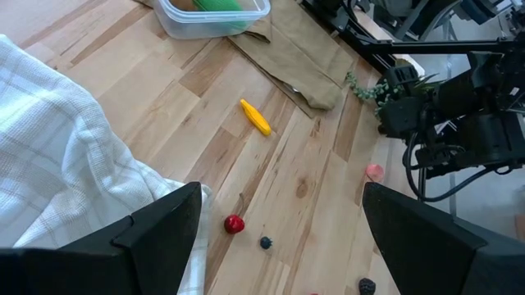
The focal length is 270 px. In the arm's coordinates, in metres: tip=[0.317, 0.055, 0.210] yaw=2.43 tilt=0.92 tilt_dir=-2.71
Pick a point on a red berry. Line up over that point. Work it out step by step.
Red berry: pixel (234, 222)
Where the gripper would land: (175, 249)
Gap right in the picture ≈ 0.058 m
Gap up in the picture ≈ 0.030 m
Picture right, in the arm's axes = (cos(yaw), sin(yaw)) = (cos(2.43), sin(2.43)) = (-0.757, 0.653)
Picture up, in the arm's axes = (-sin(yaw), cos(yaw)) = (-0.653, -0.757)
Move = gap right × picture right + gap up × picture up = 0.058 × (-0.757, 0.653) + 0.030 × (-0.653, -0.757) = (-0.063, 0.015) m
New position = tip + move = (0.317, 0.055) + (-0.063, 0.015) = (0.254, 0.070) m
Length of the move = √((-0.063)² + 0.015²) = 0.065 m
Already lined up (within 0.02 m)? 0.065 ≥ 0.02, so no
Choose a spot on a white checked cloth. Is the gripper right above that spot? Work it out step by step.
White checked cloth: pixel (75, 181)
Where the gripper would land: (175, 249)
Gap right in the picture ≈ -0.102 m
Gap up in the picture ≈ 0.046 m
Picture right, in the arm's axes = (cos(yaw), sin(yaw)) = (cos(2.43), sin(2.43)) = (-0.757, 0.653)
Picture up, in the arm's axes = (-sin(yaw), cos(yaw)) = (-0.653, -0.757)
Move = gap right × picture right + gap up × picture up = -0.102 × (-0.757, 0.653) + 0.046 × (-0.653, -0.757) = (0.047, -0.101) m
New position = tip + move = (0.317, 0.055) + (0.047, -0.101) = (0.364, -0.046) m
Length of the move = √(0.047² + (-0.101)²) = 0.111 m
Lined up (within 0.02 m)? 0.111 ≥ 0.02, so no
